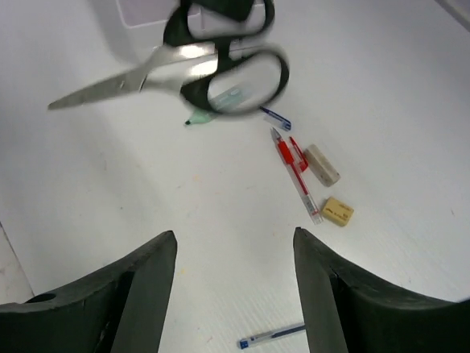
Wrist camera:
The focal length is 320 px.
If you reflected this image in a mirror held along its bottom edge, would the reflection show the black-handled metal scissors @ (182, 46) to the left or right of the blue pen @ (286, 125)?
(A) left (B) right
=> A
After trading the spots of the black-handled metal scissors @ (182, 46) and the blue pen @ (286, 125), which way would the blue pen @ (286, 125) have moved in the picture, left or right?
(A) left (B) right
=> A
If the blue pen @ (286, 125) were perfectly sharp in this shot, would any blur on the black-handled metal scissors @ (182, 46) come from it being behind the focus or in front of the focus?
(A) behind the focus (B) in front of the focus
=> B
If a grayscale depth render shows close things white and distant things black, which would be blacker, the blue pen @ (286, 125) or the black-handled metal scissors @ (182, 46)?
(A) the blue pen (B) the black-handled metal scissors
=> A
